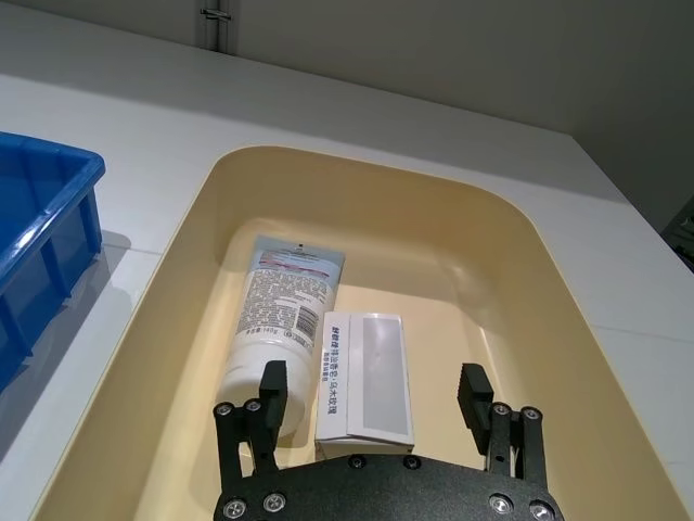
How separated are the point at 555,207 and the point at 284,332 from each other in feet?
1.449

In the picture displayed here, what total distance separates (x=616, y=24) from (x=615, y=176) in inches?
11.40

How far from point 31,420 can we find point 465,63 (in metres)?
0.744

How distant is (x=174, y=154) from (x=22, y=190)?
17.0 cm

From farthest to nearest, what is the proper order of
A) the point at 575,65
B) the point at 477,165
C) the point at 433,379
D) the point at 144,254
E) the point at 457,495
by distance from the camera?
the point at 575,65 → the point at 477,165 → the point at 144,254 → the point at 433,379 → the point at 457,495

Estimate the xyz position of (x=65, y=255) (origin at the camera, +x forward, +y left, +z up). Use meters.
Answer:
(0.272, 0.180, 0.004)

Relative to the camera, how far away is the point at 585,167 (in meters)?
0.678

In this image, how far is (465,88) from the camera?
0.744 meters

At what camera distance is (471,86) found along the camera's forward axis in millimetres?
742

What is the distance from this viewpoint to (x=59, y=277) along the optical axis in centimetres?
26.4

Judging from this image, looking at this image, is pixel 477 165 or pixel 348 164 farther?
pixel 477 165

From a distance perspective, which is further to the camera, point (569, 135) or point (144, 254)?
point (569, 135)

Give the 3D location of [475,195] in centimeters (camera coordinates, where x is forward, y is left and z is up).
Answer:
(35.7, -10.9, 5.5)

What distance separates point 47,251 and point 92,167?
63 millimetres

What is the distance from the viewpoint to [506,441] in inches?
5.51

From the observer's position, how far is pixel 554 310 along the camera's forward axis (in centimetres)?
28.0

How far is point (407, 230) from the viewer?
1.254ft

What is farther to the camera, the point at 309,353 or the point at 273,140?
the point at 273,140

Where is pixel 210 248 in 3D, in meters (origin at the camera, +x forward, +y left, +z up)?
(0.300, 0.095, 0.009)

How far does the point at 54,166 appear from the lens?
0.285 metres

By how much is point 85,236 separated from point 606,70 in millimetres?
813

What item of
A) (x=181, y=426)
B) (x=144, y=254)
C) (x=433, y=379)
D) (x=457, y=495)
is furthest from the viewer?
(x=144, y=254)

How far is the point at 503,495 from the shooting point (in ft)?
0.351
